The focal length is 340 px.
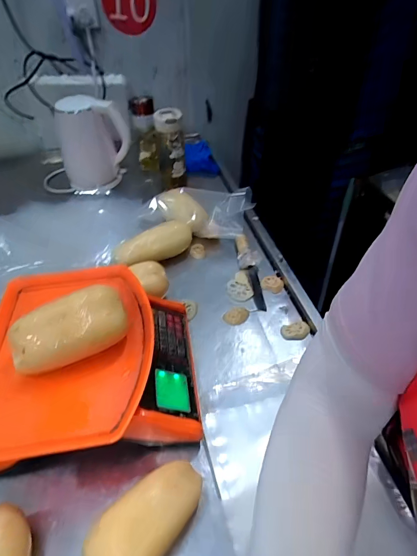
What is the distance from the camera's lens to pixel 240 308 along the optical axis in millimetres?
651

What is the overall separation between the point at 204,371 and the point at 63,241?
0.451 m

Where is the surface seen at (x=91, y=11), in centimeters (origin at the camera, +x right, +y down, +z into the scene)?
(-31.9, -72.5, 93.0)

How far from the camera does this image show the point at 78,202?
35.67 inches

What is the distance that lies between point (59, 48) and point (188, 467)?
3.595 ft

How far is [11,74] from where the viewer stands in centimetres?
93.9

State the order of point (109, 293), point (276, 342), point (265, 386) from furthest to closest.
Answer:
point (276, 342), point (265, 386), point (109, 293)

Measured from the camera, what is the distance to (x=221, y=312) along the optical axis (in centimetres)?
65.2

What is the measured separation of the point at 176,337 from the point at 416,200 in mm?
409

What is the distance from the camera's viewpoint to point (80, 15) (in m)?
0.918

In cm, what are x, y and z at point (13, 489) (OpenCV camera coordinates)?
(-25.2, 27.3, 44.1)

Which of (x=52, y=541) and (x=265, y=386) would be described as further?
(x=265, y=386)

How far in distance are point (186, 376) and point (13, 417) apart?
0.755 feet

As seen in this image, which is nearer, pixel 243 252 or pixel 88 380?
pixel 88 380

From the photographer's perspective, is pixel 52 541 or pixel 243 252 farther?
pixel 243 252

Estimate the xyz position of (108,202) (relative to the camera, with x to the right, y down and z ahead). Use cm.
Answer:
(-26.2, -19.8, 89.4)

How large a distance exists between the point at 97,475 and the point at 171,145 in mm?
712

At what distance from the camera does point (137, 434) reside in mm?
446

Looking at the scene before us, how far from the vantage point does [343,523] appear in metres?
0.272

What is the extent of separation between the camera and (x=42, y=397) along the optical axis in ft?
1.332

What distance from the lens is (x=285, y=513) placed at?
0.281 metres

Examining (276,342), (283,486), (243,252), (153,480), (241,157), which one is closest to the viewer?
(283,486)

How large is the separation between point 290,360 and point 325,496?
29.9cm
